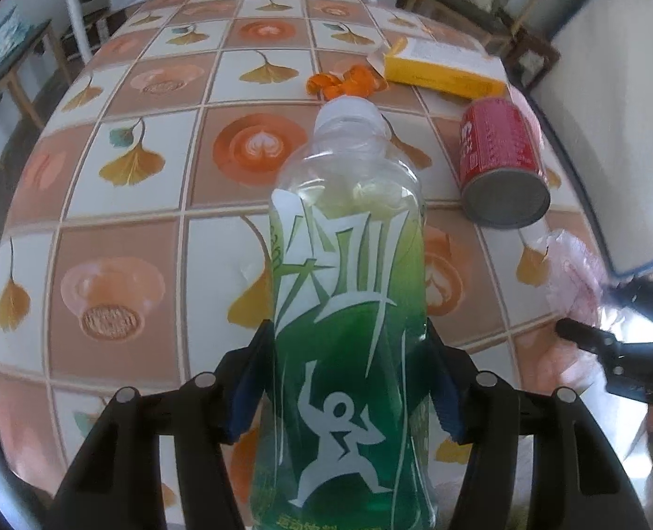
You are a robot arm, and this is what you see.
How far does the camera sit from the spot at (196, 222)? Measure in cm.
The z-distance from the camera to the spot at (196, 222) is 15.4 centimeters.

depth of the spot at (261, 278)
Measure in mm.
Measured from the camera, the spot at (261, 278) is 151 millimeters away.

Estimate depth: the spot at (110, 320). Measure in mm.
The camera is separated from the spot at (110, 320) by 124 millimeters.

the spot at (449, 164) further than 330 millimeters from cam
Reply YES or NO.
NO

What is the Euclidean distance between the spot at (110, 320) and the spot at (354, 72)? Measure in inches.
As the crow flies, the spot at (110, 320) to the spot at (354, 72) is 9.2 inches.

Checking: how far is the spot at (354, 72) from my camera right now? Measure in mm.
The range from the camera to the spot at (354, 72) is 185 millimeters.

